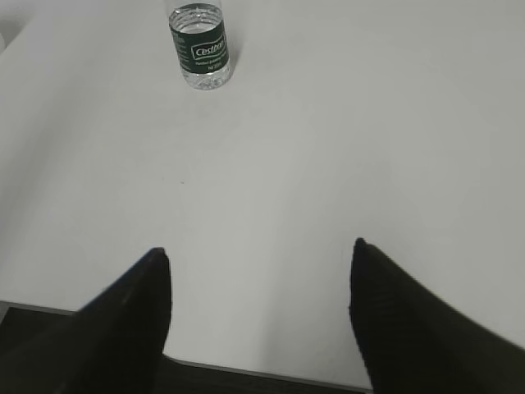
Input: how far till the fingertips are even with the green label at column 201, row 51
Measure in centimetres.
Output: roughly 36.0 centimetres
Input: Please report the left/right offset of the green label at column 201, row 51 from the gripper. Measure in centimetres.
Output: left by 5.7 centimetres
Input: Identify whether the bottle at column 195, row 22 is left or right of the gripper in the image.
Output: left
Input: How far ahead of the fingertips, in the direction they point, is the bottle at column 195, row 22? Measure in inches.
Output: roughly 13.7 inches
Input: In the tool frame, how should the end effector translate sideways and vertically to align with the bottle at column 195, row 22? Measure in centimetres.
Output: left by 6.0 centimetres, then up by 5.1 centimetres
